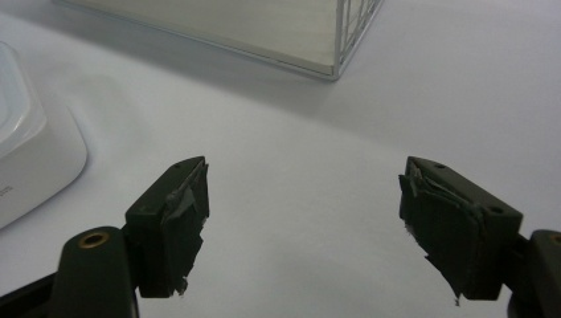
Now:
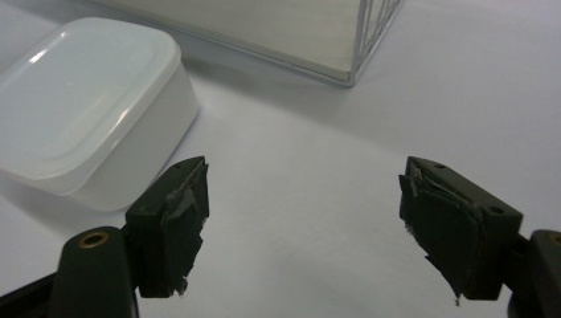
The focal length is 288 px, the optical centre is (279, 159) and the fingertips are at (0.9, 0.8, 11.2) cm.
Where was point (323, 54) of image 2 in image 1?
[306, 50]
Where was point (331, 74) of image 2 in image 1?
[315, 69]
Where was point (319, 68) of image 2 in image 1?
[303, 63]
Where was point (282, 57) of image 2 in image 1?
[266, 53]
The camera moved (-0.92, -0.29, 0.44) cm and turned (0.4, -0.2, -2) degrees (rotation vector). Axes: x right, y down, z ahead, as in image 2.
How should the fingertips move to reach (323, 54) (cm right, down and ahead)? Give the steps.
Same point in image 1: (306, 50)
Lens distortion: small
With the camera's turn undone = (306, 50) rotated by (-0.4, 0.2, 2) degrees = (311, 53)
Disparity in x = 311 − 323 = -12 px
Pixels from centre = 311 − 279 = 32 px
Depth = (focal length × move right − pixels from centre × move ahead) ÷ disparity = (288 × (-0.92) − 32 × 0.44) ÷ (-12) = (-264.96 − 14.08) ÷ (-12) = -279.04 ÷ (-12) = 23.3 cm
Right of the camera = (x − centre x) × depth ÷ focal length = (323 − 279) × 23.3 ÷ 288 = 3.6 cm
Down from the camera = (y − centre y) × depth ÷ focal length = (54 − 159) × 23.3 ÷ 288 = -8.5 cm
Offset = (right, down, depth) − fingertips = (3.6, -8.5, 23.3) − (0.9, 0.8, 11.2) = (2.7, -9.3, 12.1) cm
Would the fingertips close on that exact spot? no
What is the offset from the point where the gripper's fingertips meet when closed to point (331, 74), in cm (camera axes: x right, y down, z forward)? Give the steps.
Same point in image 1: (315, 69)
Lens distortion: small
With the camera's turn undone = (315, 69) rotated by (-0.4, 0.2, 2) degrees = (319, 72)
Disparity in x = 319 − 331 = -12 px
Pixels from centre = 319 − 279 = 40 px
Depth = (focal length × move right − pixels from centre × move ahead) ÷ disparity = (288 × (-0.92) − 40 × 0.44) ÷ (-12) = (-264.96 − 17.6) ÷ (-12) = -282.56 ÷ (-12) = 23.5 cm
Right of the camera = (x − centre x) × depth ÷ focal length = (331 − 279) × 23.5 ÷ 288 = 4.2 cm
Down from the camera = (y − centre y) × depth ÷ focal length = (74 − 159) × 23.5 ÷ 288 = -6.9 cm
Offset = (right, down, depth) − fingertips = (4.2, -6.9, 23.5) − (0.9, 0.8, 11.2) = (3.3, -7.7, 12.3) cm
Would the fingertips close on that exact spot? no
